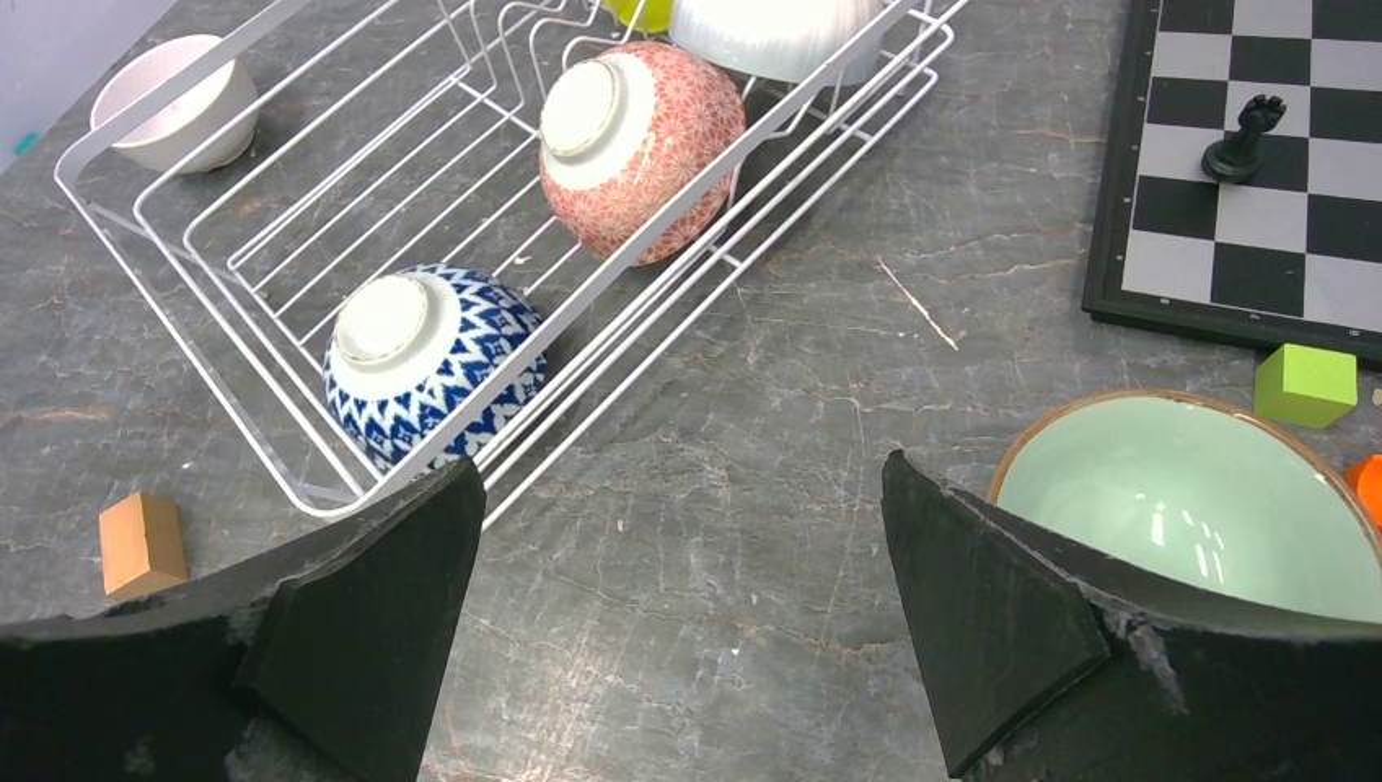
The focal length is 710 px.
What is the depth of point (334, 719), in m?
0.087
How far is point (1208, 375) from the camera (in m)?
0.319
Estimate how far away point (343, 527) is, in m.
0.104
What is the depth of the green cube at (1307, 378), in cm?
30.0
